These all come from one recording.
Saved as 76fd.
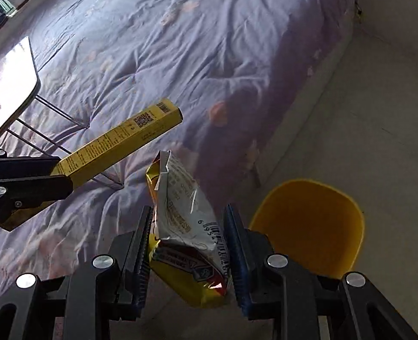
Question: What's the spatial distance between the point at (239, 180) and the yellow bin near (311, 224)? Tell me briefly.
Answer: Close to 261 millimetres.

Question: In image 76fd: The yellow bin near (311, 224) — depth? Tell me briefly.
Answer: About 631 millimetres from the camera.

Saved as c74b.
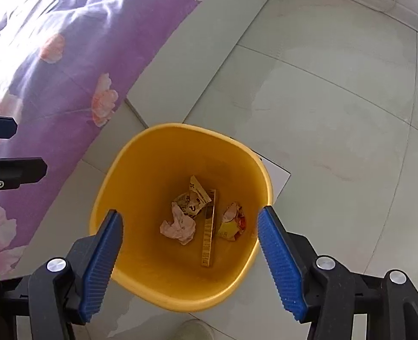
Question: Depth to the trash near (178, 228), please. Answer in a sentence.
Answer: It's roughly 485 millimetres from the lens.

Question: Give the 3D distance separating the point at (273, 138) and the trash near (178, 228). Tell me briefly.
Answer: Looks like 380 millimetres.

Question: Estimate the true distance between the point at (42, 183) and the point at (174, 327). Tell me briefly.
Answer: Roughly 502 millimetres in a straight line.

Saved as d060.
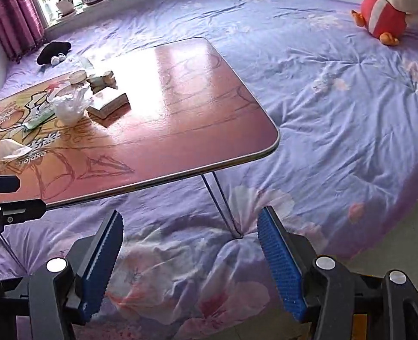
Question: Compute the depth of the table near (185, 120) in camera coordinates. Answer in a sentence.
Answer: The depth is 312 millimetres.

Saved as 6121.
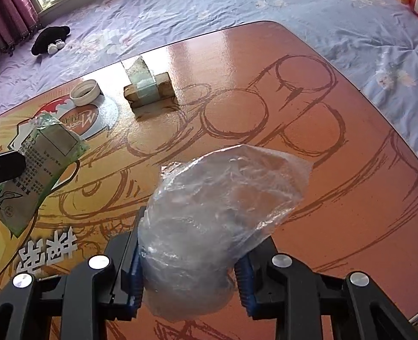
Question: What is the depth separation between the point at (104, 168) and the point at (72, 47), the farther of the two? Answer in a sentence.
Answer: My estimate is 787 millimetres.

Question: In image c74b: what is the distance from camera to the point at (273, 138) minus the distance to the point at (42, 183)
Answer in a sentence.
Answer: It's 396 millimetres farther away.

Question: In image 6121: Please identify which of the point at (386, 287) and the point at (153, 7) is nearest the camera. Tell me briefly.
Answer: The point at (386, 287), by the look of it.

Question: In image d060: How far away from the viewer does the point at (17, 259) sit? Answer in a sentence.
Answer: The point at (17, 259) sits about 472 millimetres away.

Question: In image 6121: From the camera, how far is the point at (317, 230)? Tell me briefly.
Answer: Depth: 153 millimetres.

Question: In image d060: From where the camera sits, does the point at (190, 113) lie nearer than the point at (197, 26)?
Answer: Yes

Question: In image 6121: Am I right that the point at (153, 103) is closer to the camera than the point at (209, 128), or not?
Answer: No

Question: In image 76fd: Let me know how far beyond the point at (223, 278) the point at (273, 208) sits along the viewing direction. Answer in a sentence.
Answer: It's 450 millimetres farther away.

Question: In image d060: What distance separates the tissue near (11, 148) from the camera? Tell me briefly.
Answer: Looks like 312 millimetres.

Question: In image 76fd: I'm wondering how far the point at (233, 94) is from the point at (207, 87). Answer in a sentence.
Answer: The distance is about 56 millimetres.

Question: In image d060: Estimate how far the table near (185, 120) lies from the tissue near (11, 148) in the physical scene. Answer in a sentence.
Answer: I'd say 269 millimetres.

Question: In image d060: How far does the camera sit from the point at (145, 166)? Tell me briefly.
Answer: 268 millimetres.

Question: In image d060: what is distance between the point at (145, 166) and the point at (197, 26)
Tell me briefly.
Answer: Estimated: 1206 millimetres.

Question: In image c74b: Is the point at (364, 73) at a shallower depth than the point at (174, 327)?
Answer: No

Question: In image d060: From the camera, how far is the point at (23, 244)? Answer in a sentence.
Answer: It's 490 millimetres away.

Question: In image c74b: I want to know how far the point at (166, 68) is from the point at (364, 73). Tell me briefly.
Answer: Roughly 652 millimetres in a straight line.

